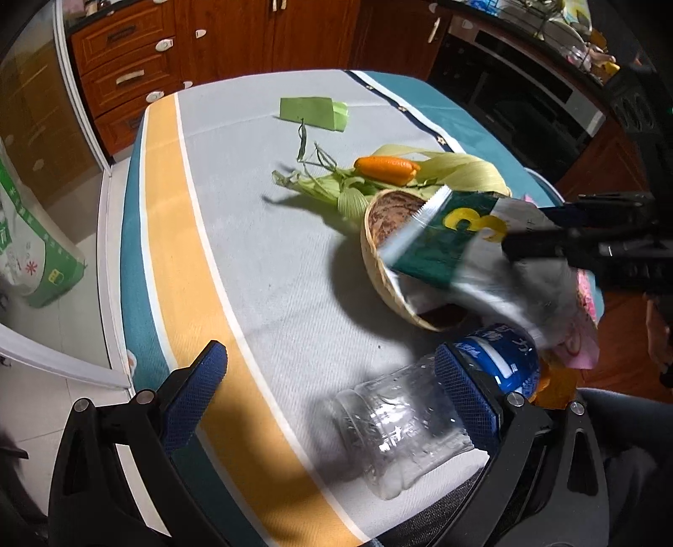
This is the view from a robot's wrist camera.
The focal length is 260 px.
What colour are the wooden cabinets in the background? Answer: Reddish brown
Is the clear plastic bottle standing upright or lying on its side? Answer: Lying on its side
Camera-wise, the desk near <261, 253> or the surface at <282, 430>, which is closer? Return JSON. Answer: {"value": "surface at <282, 430>"}
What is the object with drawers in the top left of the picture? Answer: It is a wooden kitchen cabinet.
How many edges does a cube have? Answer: Twelve
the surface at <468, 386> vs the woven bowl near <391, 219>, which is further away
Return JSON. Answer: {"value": "woven bowl near <391, 219>"}
